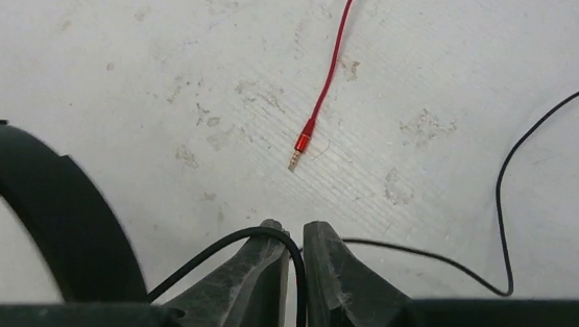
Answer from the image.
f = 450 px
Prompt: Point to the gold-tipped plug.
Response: (303, 145)

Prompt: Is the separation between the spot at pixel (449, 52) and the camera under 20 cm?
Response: no

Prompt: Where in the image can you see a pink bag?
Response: There isn't a pink bag in this view.

